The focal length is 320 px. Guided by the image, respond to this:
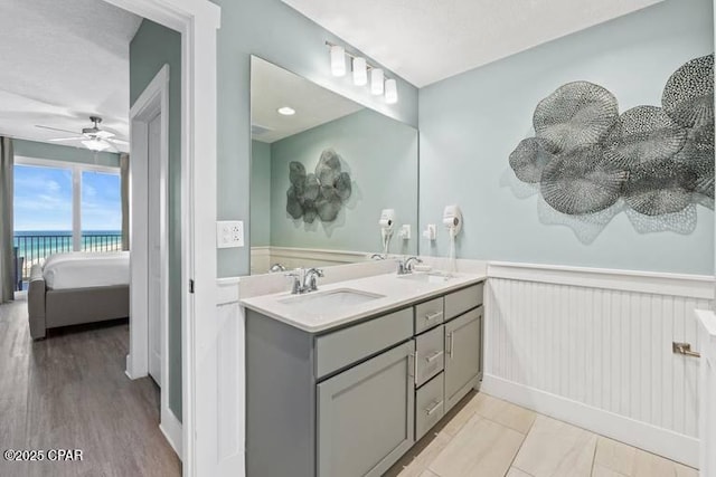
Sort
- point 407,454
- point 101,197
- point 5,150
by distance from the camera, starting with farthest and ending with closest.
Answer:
point 101,197
point 5,150
point 407,454

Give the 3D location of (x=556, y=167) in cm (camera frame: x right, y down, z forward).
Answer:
(121, -44, 196)

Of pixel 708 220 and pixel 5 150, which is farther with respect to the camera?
pixel 5 150

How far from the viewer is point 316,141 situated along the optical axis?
78.0 inches

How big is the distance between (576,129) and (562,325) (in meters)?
1.19

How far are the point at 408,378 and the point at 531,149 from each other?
1603 mm

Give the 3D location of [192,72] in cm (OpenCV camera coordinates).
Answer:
(-69, -70, 135)

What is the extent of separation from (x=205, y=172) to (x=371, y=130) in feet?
4.32

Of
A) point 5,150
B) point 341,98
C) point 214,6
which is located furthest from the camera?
point 5,150

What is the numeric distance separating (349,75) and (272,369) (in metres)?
1.79

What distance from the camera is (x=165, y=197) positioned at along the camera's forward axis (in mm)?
1787

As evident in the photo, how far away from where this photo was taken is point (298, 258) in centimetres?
183

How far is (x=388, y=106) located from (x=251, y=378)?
2.01 m

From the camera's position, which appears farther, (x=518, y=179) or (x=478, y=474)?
(x=518, y=179)

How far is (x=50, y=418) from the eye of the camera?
1945 millimetres

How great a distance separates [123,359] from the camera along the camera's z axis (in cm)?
284

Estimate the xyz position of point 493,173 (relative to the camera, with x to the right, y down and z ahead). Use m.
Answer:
(0.95, -0.45, 2.24)

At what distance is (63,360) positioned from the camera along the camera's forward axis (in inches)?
110

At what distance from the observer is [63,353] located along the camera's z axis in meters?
2.95

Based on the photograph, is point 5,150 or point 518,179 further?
point 5,150

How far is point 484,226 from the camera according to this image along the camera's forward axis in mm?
2295

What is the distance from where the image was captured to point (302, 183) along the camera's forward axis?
1.93 m

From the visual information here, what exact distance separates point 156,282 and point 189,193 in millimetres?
1401
